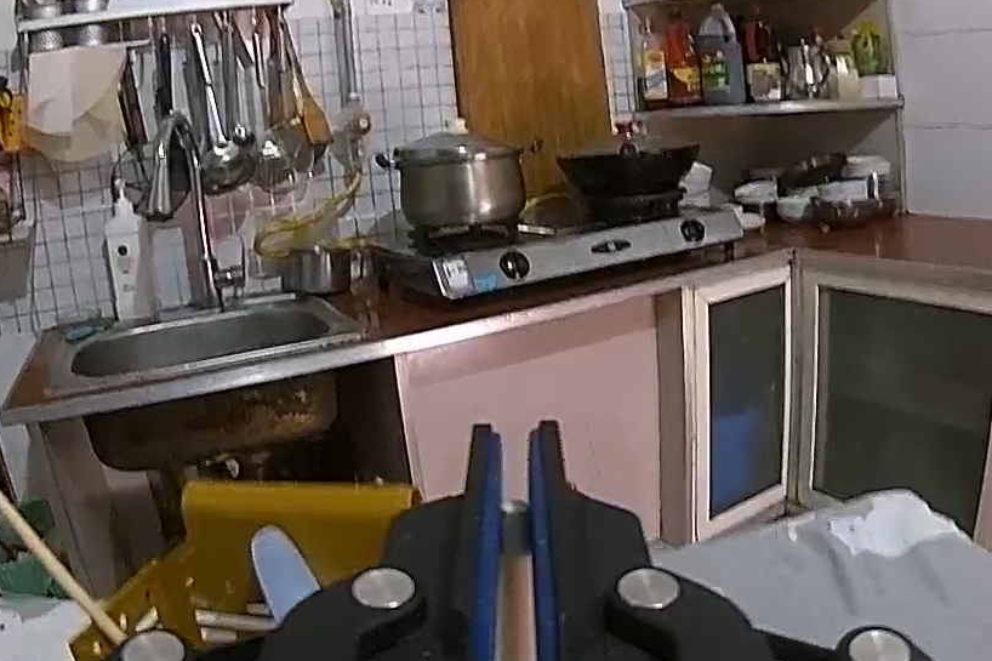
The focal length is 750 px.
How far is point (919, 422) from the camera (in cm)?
131.1
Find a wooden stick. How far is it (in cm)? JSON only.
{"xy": [92, 609], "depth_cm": 23.8}
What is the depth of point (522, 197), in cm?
143.3
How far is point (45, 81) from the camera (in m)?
1.17
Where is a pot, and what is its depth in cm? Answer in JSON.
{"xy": [456, 177], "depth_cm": 136.6}
